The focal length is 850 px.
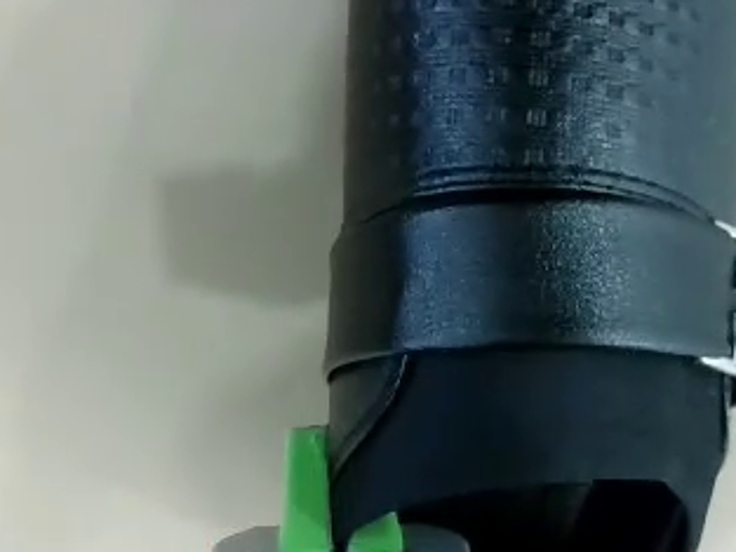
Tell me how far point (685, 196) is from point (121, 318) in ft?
0.481

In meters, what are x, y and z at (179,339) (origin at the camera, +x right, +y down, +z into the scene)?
(-0.048, 0.017, 0.217)

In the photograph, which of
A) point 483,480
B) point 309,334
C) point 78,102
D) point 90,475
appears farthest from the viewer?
point 90,475

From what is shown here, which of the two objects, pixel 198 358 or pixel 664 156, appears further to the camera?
pixel 198 358

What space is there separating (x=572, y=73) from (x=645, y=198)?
2.0cm

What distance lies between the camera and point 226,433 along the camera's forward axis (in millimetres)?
232

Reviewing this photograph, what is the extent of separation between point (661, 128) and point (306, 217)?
0.101 m

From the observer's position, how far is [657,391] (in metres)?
0.114

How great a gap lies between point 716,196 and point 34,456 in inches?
7.84

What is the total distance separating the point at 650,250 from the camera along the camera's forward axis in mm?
115

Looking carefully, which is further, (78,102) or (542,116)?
(78,102)

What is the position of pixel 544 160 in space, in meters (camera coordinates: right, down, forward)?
(0.024, -0.016, 0.115)

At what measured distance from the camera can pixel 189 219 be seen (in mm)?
201

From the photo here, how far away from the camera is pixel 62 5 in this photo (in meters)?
0.175

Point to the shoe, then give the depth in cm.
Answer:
(556,109), 11.6 cm

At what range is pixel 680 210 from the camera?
11.9 centimetres

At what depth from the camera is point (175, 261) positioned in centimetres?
20.6

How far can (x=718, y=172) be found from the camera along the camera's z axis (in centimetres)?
12.5
